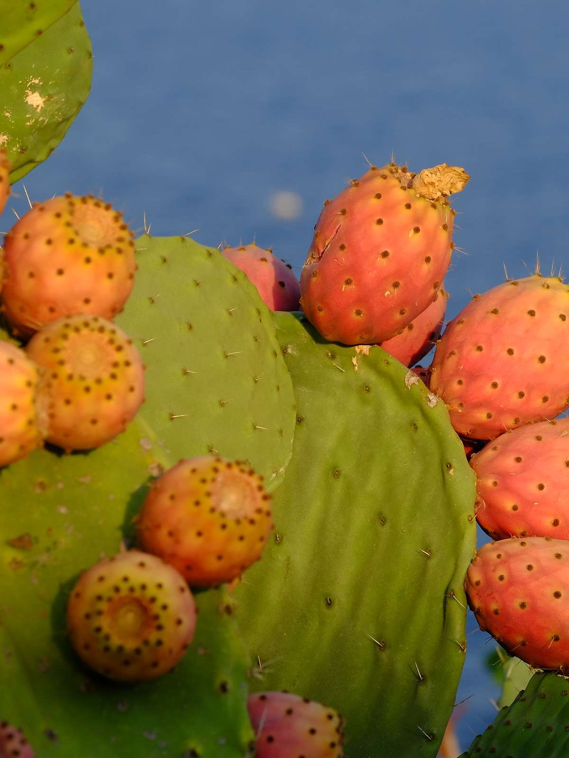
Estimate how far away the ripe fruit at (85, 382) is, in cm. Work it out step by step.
Endpoints: (84, 313), (84, 449)
Real span ≈ 5.3 cm
Span in the image = 449 - 313 = 136 px
Focal length ≈ 5500 px
Depth = focal length × real span / span in the image = 5500 × 5.3 / 136 = 214.3 cm
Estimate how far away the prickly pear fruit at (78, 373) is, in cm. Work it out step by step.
Endpoints: (85, 313), (85, 449)
Real span ≈ 5.3 cm
Span in the image = 449 - 313 = 136 px
Depth = focal length × real span / span in the image = 5500 × 5.3 / 136 = 214.3 cm
